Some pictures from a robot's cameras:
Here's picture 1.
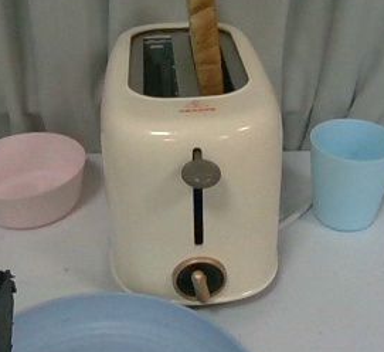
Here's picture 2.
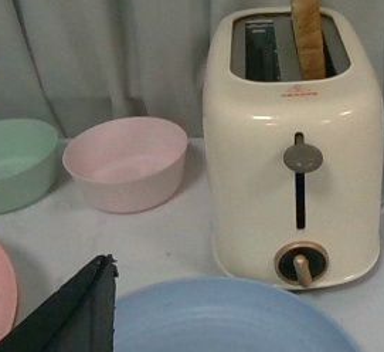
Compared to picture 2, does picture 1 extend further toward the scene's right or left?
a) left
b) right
b)
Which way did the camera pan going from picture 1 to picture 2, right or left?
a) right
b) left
b)
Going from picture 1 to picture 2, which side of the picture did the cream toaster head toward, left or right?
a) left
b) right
b)
